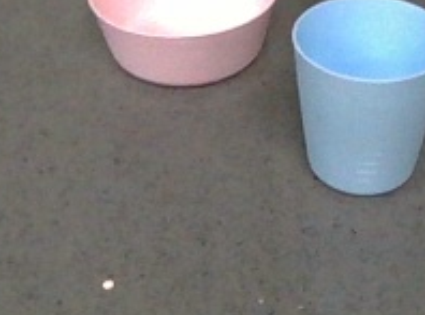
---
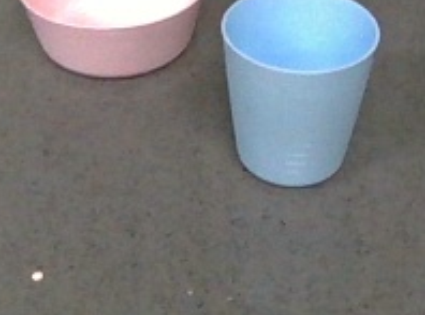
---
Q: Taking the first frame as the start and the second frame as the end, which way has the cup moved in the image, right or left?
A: left
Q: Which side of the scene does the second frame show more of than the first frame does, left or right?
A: right
